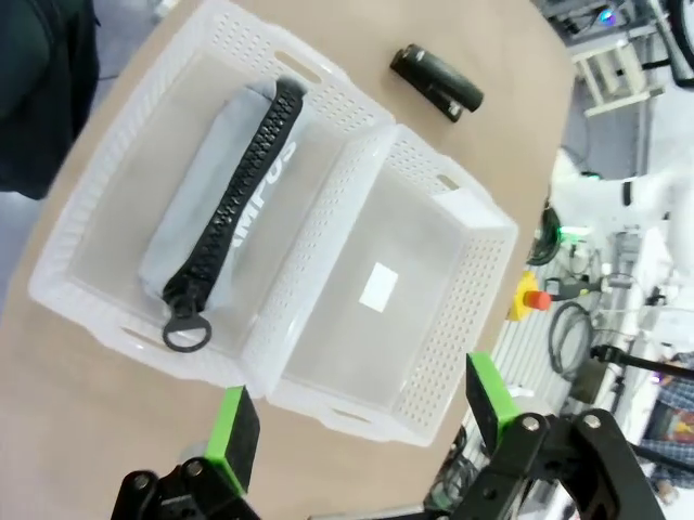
From the viewpoint of someone standing in front of the camera but facing away from the lens, on which side, left or right, does the black stapler sit relative to the grey pouch?
Answer: right
Passing an item from the spot of the black stapler to the spot of the grey pouch, which image direction does it move: right or left?
Answer: left
